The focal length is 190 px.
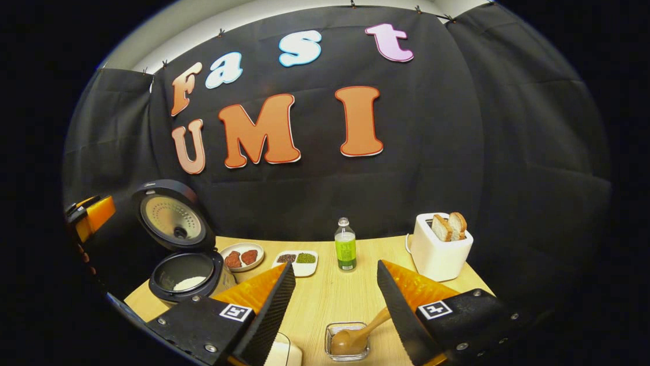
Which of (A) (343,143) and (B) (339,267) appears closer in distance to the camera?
(B) (339,267)

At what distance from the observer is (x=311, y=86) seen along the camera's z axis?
2.098 feet

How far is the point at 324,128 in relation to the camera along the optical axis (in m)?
0.678

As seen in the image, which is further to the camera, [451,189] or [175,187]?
[451,189]

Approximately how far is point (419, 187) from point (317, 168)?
428mm

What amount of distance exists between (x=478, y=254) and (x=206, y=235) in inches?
44.72

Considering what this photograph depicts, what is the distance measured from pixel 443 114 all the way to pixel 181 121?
1.280m

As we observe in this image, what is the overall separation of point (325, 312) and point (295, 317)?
8.0cm

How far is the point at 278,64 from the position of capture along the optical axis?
24.41 inches

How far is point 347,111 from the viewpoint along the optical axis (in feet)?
2.140

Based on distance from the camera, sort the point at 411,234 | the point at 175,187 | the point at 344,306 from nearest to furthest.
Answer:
the point at 175,187, the point at 344,306, the point at 411,234

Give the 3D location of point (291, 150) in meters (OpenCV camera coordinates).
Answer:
(-0.132, -0.146, 0.710)

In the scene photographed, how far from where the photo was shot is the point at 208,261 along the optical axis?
1.207ft

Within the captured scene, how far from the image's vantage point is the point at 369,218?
746mm

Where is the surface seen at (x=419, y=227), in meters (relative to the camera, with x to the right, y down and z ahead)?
(0.282, 0.152, 0.486)

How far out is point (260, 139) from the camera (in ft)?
2.333

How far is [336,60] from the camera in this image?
598 millimetres

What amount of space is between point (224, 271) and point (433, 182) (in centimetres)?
81.5

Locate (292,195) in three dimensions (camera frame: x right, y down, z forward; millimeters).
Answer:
(-137, 59, 761)

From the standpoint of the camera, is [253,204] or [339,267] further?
[253,204]

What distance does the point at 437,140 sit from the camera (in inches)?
24.83

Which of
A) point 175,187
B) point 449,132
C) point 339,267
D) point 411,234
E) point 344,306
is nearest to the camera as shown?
point 175,187

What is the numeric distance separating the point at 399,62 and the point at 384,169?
20.94 inches
